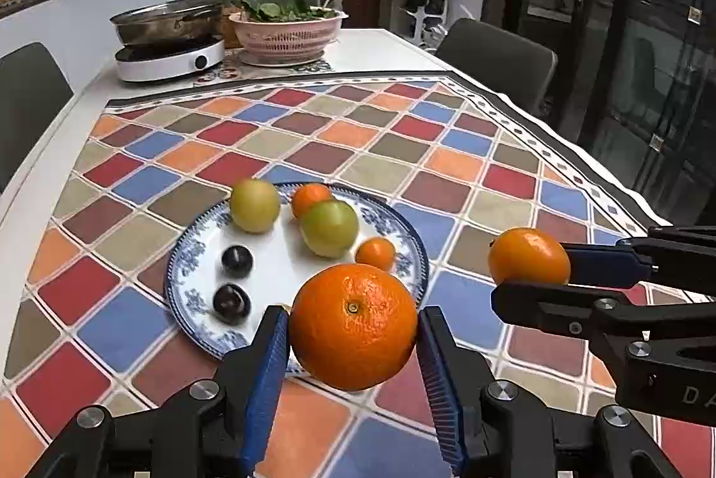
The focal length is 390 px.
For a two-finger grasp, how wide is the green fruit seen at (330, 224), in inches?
1.9 in
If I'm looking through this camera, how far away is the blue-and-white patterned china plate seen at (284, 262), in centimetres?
33.0 cm
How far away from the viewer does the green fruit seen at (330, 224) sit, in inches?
12.4 in
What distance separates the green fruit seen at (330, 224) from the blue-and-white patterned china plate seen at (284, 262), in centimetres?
5.4 cm
